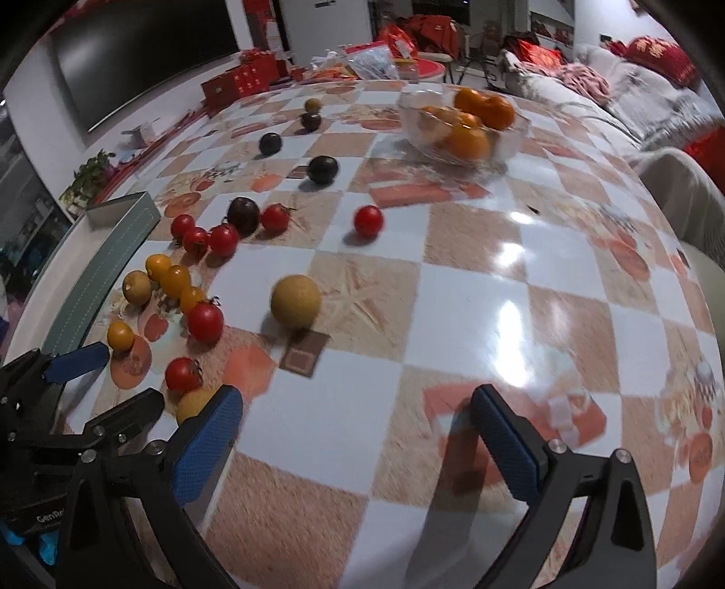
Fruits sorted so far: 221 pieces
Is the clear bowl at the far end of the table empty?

No, the clear bowl contains orange fruit.

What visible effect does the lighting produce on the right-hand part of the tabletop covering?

Bright, glossy reflections

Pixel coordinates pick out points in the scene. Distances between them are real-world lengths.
I'm wondering how far pixel (205,225) is from pixel (259,366). Roughly is fine.

14 cm

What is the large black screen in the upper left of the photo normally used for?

It is normally used for watching television or other video content.

Is the distance from the camera to pixel (259,366) smaller than the distance from the camera to pixel (210,275)? (Y/N)

Y

Check which of pixel (205,225) and the brown fruit at (294,302) is farther from the camera.

pixel (205,225)

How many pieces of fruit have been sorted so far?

221 pieces

